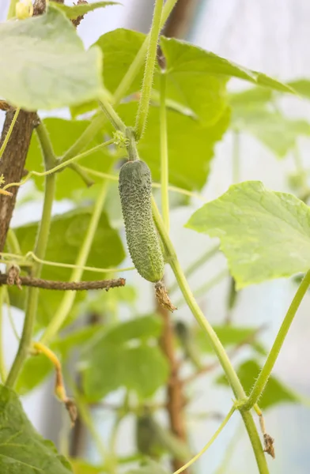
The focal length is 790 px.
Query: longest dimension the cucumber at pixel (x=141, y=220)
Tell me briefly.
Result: I make the cucumber at pixel (x=141, y=220) about 8.6 cm.
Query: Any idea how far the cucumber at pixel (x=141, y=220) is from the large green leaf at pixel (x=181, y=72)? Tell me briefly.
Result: 24.7 cm
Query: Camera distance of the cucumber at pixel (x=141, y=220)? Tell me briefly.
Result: The depth is 55.4 cm.
